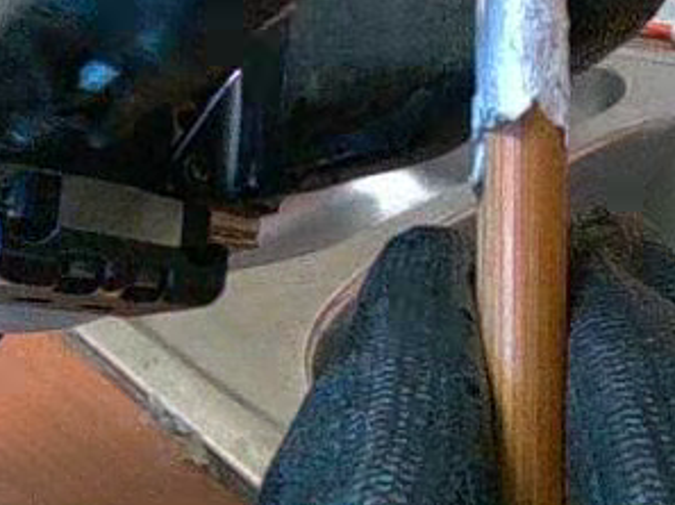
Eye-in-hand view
closer: point (244, 321) or point (176, 121):
Point (176, 121)
point (273, 73) observed depth:
15.1 centimeters
point (621, 278) range from camera:
7.9 centimeters
which nearer point (80, 80) vs point (426, 440):
Point (426, 440)
estimated depth of point (110, 37):
10.1 centimeters
line length point (273, 73) to point (110, 37):
5.3 centimeters
